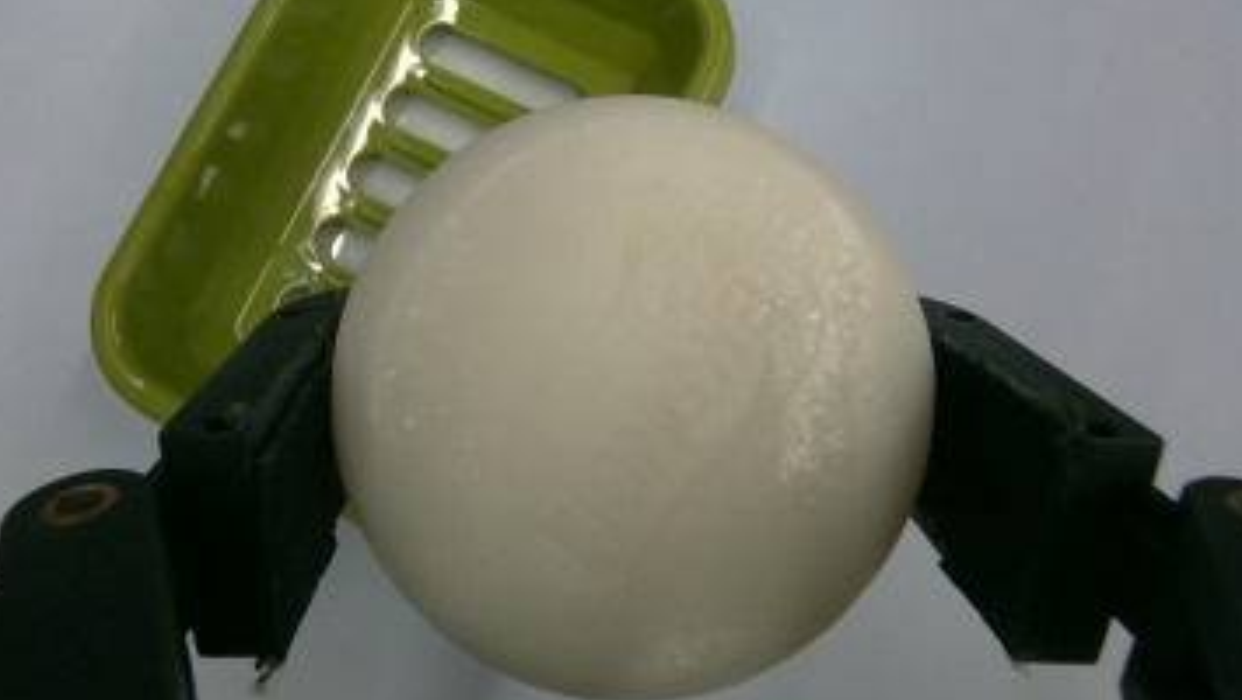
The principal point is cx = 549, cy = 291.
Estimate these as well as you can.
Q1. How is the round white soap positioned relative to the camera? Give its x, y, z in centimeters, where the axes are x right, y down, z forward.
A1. [0.8, 0.9, 7.3]

